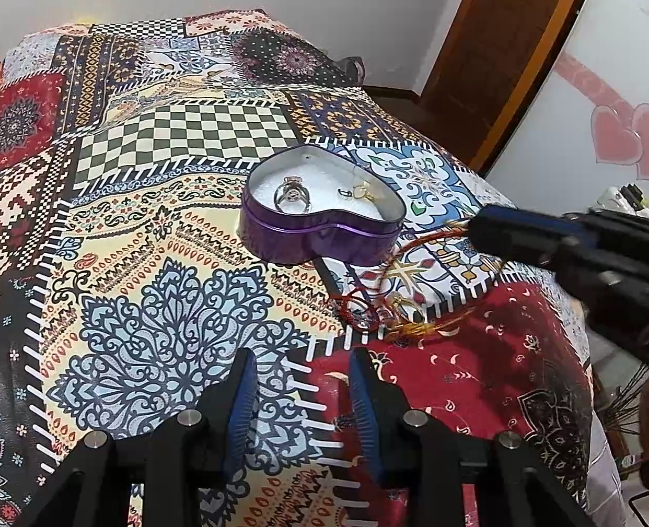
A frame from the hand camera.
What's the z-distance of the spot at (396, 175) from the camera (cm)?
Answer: 30 centimetres
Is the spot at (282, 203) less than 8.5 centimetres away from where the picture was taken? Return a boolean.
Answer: false
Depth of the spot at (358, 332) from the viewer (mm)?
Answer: 167 millimetres
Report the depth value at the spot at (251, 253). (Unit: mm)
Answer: 186 millimetres
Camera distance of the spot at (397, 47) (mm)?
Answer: 1703 millimetres
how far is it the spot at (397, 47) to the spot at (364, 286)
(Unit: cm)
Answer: 212 centimetres
